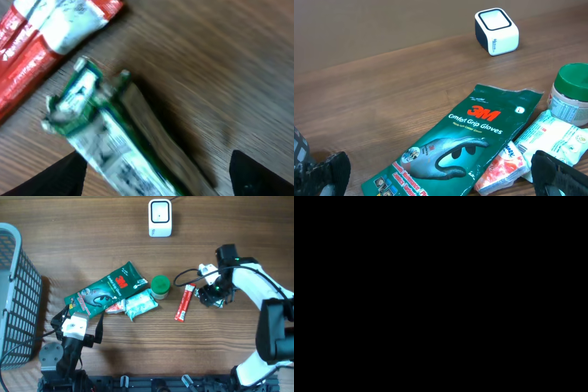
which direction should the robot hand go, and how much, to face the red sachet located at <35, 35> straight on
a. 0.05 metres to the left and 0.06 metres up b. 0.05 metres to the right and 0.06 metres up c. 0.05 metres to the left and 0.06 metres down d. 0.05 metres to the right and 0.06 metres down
a. 0.05 metres to the left and 0.06 metres up
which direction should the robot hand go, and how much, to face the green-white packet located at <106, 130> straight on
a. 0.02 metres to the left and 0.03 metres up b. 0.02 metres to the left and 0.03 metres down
a. 0.02 metres to the left and 0.03 metres up
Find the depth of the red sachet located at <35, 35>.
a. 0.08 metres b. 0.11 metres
a. 0.08 metres
